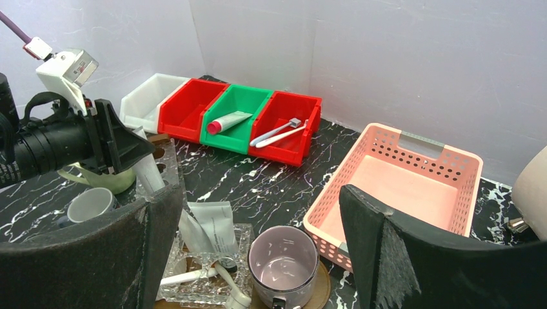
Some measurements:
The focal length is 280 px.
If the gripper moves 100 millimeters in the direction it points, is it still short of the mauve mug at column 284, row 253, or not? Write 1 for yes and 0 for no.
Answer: 0
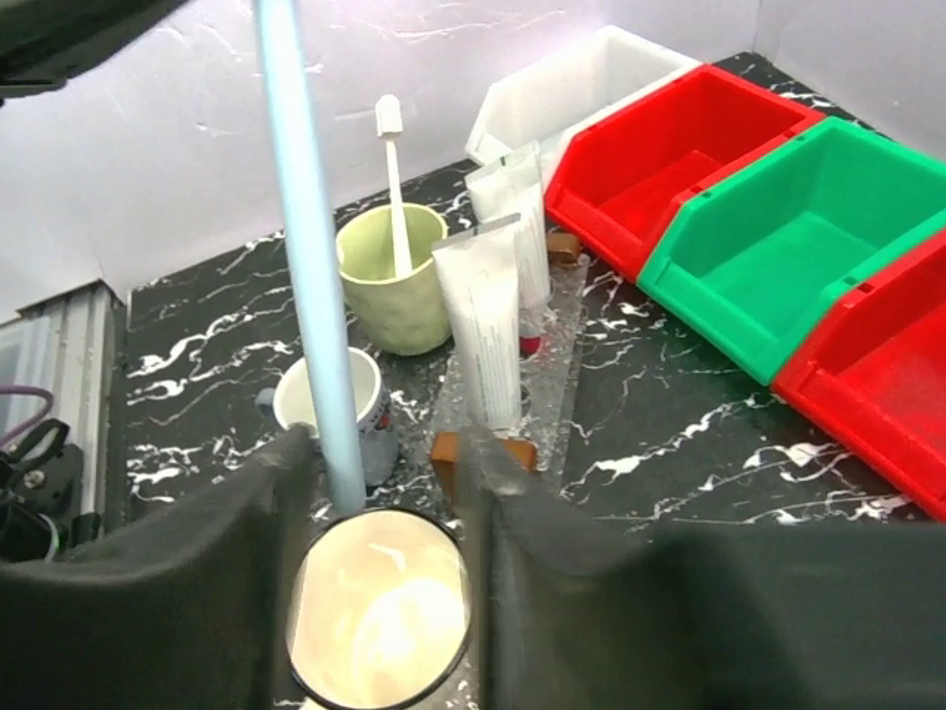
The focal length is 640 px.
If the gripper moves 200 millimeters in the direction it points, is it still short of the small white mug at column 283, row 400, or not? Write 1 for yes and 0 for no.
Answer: 0
